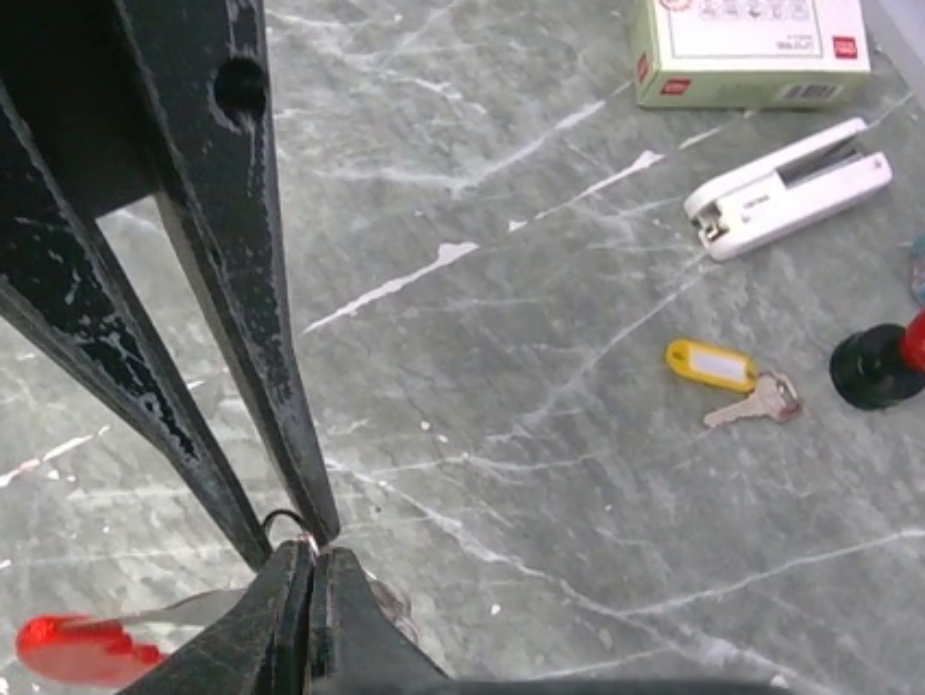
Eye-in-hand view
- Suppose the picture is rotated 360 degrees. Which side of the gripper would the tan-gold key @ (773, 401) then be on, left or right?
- right
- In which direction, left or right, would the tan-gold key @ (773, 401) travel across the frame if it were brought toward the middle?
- left
